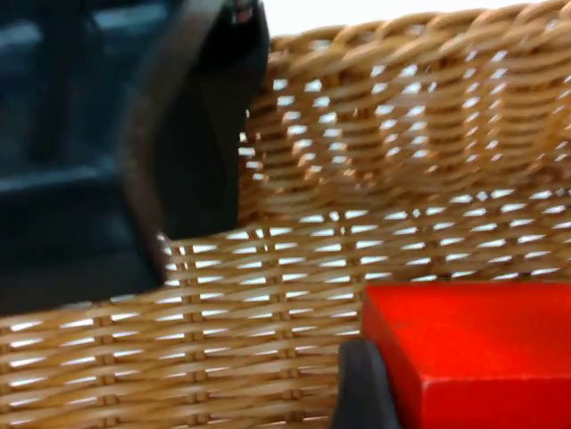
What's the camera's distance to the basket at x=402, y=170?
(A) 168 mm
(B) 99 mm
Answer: A
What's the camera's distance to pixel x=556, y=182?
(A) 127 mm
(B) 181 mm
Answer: B
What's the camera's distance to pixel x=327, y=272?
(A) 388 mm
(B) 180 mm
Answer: B
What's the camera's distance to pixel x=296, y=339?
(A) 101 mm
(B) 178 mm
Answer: B
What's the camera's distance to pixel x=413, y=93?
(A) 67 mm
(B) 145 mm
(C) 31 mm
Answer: B
